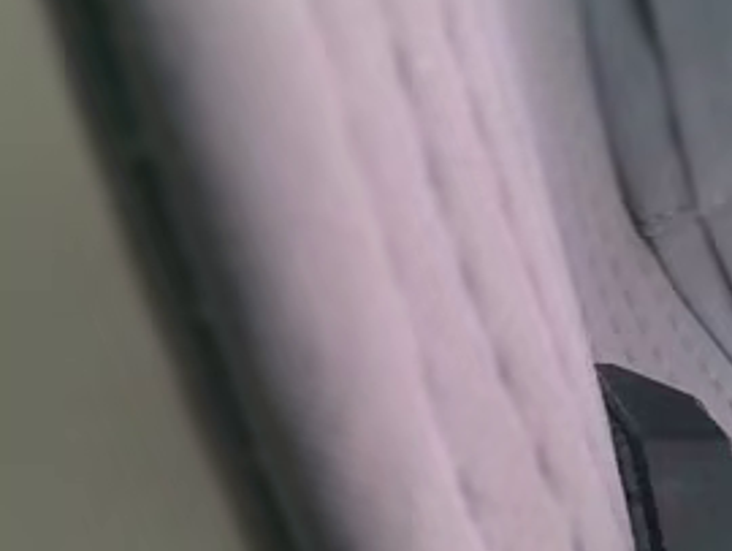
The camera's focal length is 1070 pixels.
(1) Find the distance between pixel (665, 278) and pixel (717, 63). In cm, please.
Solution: 2.3
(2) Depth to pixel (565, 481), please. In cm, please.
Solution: 6.3
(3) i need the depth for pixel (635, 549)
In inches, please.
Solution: 2.6
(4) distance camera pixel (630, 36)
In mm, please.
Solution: 108
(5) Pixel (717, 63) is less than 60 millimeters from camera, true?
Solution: No
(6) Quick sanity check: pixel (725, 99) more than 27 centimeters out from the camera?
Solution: No
